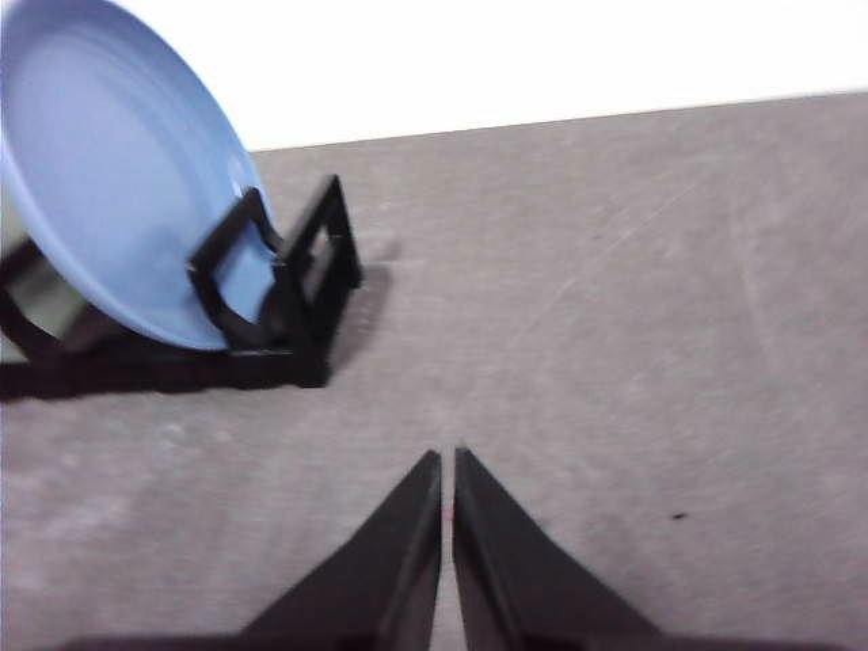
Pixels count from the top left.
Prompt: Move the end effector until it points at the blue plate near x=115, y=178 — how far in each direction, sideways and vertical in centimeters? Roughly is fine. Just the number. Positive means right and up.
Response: (-18, 3)

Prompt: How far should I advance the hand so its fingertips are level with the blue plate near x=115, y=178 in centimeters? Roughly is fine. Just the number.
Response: 24

